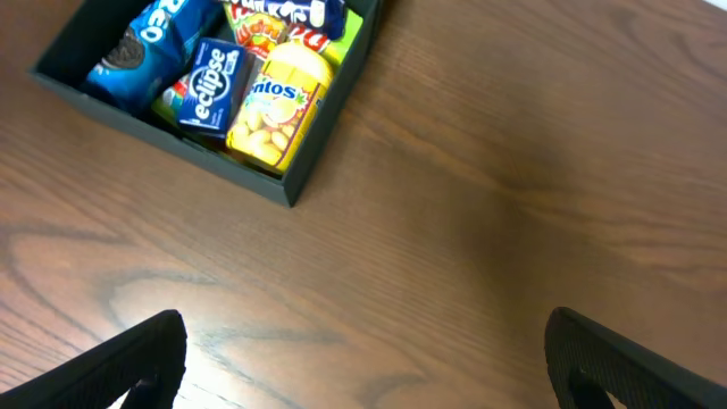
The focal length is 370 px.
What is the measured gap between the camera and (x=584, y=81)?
0.400 meters

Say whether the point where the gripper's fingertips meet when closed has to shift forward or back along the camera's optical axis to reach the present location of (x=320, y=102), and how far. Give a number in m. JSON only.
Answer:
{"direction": "forward", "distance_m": 0.180}

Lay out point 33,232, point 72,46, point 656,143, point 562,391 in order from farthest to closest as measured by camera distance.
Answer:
point 656,143
point 33,232
point 72,46
point 562,391

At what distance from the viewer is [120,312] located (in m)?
0.298

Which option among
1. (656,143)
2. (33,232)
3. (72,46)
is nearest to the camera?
(72,46)

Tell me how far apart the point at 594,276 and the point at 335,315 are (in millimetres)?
251

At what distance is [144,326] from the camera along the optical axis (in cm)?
8.4

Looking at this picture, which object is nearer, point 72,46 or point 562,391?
point 562,391

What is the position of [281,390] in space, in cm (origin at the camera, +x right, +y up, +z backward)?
(-6.5, -15.3, -30.0)

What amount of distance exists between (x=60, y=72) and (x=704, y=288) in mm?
603

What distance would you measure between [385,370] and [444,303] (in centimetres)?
7.7

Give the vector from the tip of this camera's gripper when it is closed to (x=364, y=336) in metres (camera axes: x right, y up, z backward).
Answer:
(0.004, -0.080, -0.222)

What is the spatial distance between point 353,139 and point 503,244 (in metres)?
0.174

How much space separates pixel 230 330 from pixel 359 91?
0.817 ft

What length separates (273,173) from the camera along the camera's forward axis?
0.923 feet

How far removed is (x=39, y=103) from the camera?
1.071ft

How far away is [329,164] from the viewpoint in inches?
13.63

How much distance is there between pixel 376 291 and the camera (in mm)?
326

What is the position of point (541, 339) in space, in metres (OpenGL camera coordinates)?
(0.165, -0.124, -0.333)

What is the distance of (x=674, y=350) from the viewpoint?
34.5 centimetres

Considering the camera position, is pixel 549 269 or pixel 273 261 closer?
pixel 273 261

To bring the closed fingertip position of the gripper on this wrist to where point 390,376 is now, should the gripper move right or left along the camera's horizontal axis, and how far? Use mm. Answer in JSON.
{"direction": "right", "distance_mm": 26}

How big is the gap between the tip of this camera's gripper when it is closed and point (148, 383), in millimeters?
51

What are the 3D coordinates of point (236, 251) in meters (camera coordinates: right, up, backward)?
(-0.107, -0.042, -0.319)

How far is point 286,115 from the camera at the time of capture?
0.266 meters

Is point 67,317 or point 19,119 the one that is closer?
point 67,317

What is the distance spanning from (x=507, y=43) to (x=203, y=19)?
12.19 inches
